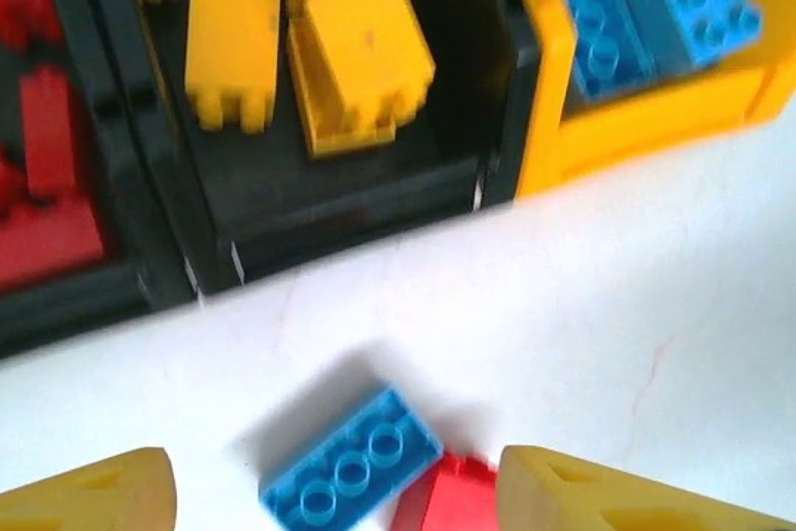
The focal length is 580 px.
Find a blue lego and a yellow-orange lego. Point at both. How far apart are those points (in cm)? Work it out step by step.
Blue lego: pixel (381, 447), depth ~ 21.6 cm
Yellow-orange lego: pixel (230, 74), depth ~ 20.2 cm
Offset across the image ~ 14.5 cm
Depth offset = 21.6 - 20.2 = 1.4 cm
Straight-line distance = sqrt(offset across the image**2 + depth offset**2) = sqrt(14.5**2 + 1.4**2) = 14.6 cm
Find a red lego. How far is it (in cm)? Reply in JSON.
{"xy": [444, 528], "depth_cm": 20.5}
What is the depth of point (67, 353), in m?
0.223
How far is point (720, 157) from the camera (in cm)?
26.3
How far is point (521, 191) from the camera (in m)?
0.213
